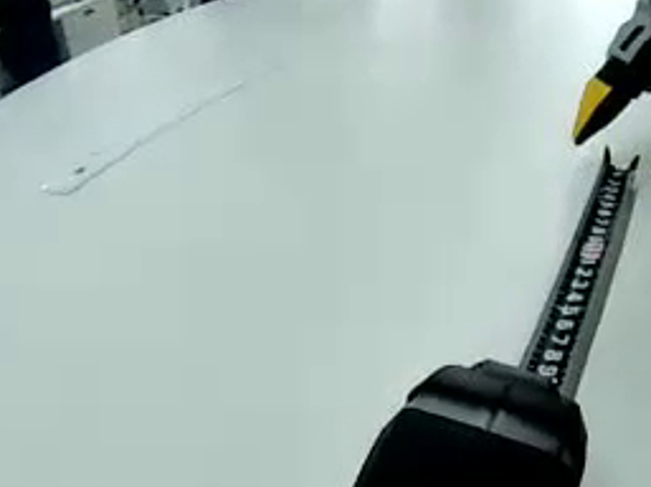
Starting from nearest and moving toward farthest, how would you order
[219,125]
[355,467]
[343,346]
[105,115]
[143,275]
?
1. [355,467]
2. [343,346]
3. [143,275]
4. [219,125]
5. [105,115]

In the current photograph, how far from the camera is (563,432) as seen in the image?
0.092m

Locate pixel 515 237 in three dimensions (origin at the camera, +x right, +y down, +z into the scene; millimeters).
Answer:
(105, -6, 287)

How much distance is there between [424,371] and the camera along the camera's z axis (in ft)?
0.711

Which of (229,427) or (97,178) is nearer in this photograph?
(229,427)

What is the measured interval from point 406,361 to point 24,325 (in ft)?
0.763

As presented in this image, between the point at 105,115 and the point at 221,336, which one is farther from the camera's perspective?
the point at 105,115

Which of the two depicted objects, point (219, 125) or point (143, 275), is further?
point (219, 125)

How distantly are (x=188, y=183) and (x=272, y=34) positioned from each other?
48.3cm

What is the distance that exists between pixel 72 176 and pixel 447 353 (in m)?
0.392

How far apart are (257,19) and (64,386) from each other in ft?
2.762

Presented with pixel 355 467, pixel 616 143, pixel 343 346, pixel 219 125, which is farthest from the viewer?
pixel 219 125

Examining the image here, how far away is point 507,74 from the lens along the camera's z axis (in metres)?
0.531

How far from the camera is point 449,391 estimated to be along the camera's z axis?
10.3 cm

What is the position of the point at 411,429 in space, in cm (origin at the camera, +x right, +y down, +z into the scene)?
(1.6, 3.5, 9.5)

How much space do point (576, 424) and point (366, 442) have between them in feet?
0.355

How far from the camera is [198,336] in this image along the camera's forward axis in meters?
0.256

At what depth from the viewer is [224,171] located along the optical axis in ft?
1.316

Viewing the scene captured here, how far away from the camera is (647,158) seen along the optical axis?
0.360 metres

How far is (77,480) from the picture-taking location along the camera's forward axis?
0.644ft

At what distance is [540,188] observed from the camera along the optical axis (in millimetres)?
329

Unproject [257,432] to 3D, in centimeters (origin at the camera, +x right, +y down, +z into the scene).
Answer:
(-2.9, 7.3, 20.4)

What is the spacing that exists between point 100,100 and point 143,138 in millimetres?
227
